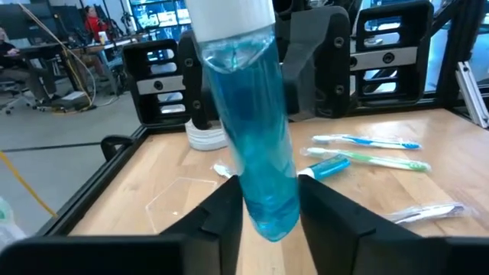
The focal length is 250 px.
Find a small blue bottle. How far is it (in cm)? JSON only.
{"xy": [233, 23], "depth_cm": 6.2}
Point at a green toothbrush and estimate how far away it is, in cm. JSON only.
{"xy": [393, 163], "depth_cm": 40.2}
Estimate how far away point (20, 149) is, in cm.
270.7
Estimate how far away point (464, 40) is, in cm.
50.3
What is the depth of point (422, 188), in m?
0.350
